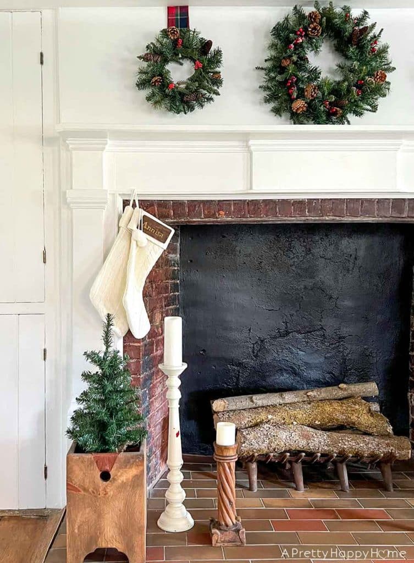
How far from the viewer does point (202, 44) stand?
7.52 feet

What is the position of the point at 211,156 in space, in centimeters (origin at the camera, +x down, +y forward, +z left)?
(-59, 236, -2)

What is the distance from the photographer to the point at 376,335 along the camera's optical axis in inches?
113

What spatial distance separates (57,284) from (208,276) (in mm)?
868

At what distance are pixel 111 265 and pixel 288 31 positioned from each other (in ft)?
4.44

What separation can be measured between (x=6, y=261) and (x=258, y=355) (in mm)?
1450

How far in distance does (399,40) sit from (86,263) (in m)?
1.82

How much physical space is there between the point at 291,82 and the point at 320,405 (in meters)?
1.66

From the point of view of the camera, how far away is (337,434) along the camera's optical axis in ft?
8.36

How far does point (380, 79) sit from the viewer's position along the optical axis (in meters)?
2.28

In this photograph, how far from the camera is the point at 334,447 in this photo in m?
2.50

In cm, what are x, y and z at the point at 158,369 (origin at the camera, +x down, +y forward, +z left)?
(48, 272, 27)

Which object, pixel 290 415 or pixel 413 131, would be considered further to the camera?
pixel 290 415

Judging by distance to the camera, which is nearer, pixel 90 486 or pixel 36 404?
pixel 90 486

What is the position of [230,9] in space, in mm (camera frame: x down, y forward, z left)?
(-1281, 2346, -111)

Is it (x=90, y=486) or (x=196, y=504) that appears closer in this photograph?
(x=90, y=486)

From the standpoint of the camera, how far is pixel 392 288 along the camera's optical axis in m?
2.87

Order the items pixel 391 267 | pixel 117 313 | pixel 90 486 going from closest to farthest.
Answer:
pixel 90 486
pixel 117 313
pixel 391 267

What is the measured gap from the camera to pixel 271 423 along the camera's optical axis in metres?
2.58

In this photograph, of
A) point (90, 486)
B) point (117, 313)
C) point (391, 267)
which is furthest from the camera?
point (391, 267)

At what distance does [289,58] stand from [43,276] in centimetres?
154

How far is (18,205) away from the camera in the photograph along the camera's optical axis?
240 centimetres

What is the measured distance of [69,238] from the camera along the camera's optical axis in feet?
7.82
